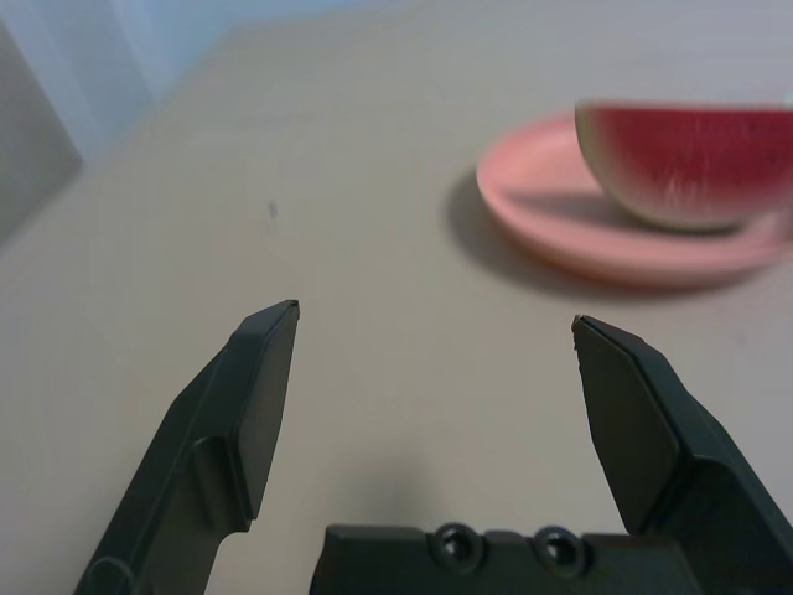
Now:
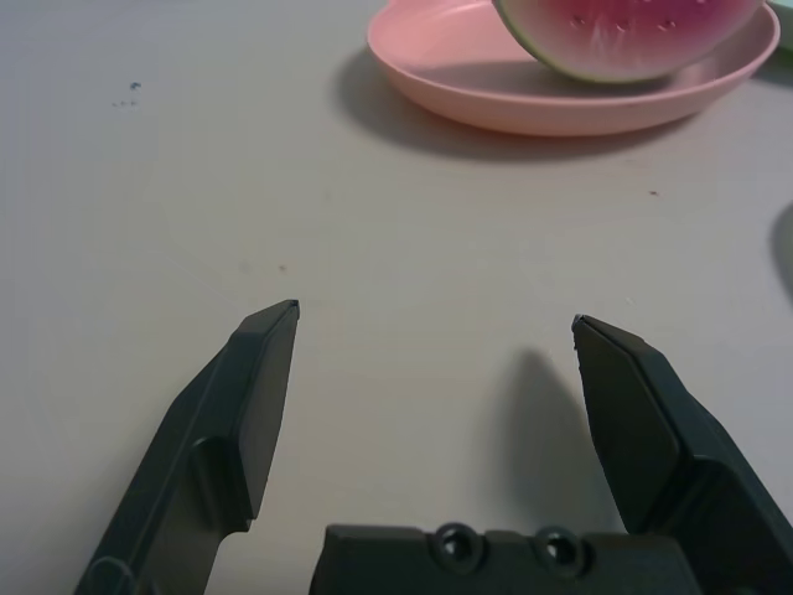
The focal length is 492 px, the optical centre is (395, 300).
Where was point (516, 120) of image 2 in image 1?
[606, 269]
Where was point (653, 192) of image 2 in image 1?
[733, 337]
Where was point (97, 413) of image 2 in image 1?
[287, 529]
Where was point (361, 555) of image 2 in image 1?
on the gripper
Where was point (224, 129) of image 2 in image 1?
[345, 258]
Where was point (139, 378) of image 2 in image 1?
[315, 499]
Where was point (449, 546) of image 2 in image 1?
on the gripper
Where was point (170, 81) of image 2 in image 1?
[290, 207]
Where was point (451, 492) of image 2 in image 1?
out of view
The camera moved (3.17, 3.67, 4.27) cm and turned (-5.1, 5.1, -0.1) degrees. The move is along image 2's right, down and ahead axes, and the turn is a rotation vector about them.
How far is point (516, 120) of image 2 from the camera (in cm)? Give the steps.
In image 1: (606, 269)
Lens distortion: small
Corrected for the turn = (606, 269) rotated by (5.1, -5.1, 0.1) degrees = (558, 227)
Shift in y = 227 - 120 = 107 px
Pixels from centre = 227 - 300 = -73 px
Depth = (focal length · move down - pixels from centre · move ahead) / shift = (492 · 3.67 - (-73) · 4.27) / 107 = (1805.64 - (-311.71)) / 107 = 2117.35 / 107 = 19.8 cm
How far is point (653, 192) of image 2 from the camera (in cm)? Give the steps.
In image 1: (733, 337)
Lens distortion: small
Corrected for the turn = (733, 337) rotated by (5.1, -5.1, 0.1) degrees = (671, 293)
Shift in y = 293 - 192 = 101 px
Pixels from centre = 293 - 300 = -7 px
Depth = (focal length · move down - pixels from centre · move ahead) / shift = (492 · 3.67 - (-7) · 4.27) / 101 = (1805.64 - (-29.89)) / 101 = 1835.53 / 101 = 18.2 cm
